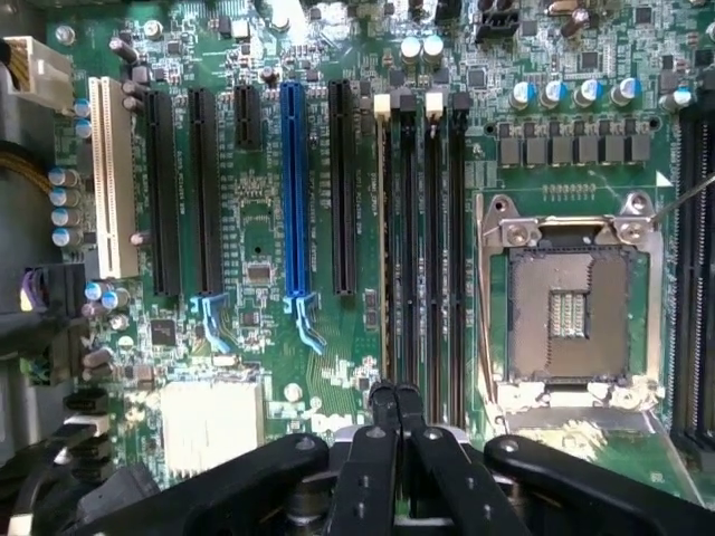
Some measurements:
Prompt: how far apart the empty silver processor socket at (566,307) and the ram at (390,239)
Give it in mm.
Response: 81

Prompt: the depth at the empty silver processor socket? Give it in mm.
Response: 187

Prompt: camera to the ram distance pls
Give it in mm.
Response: 191

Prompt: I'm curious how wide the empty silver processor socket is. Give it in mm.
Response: 49

